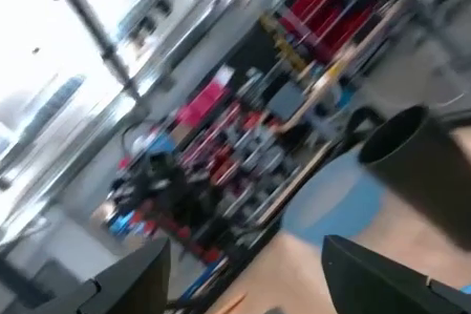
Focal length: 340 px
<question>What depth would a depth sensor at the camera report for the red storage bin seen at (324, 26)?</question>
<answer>around 440.7 cm</answer>
